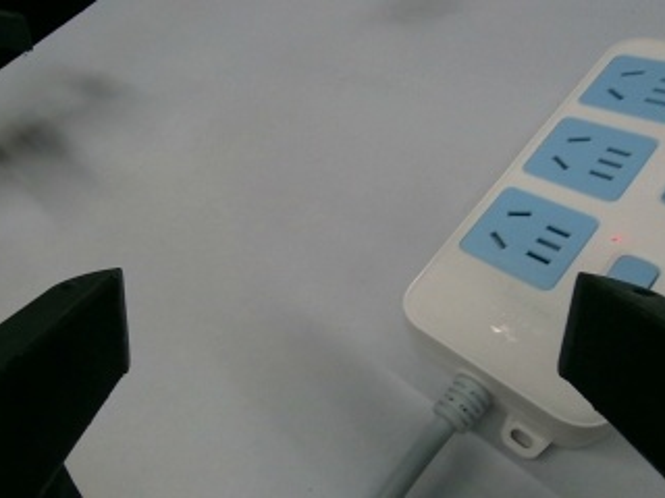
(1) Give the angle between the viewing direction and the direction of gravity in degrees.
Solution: 38
